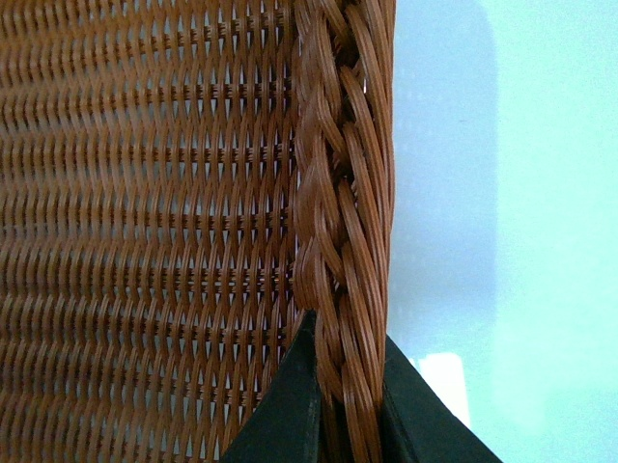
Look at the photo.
Camera distance of the surface at [602, 430]?
13 centimeters
Camera distance of the surface at [551, 25]?
14 centimeters
Camera distance of the surface at [519, 446]?
13 centimeters
Camera distance of the surface at [491, 232]?
14 centimeters
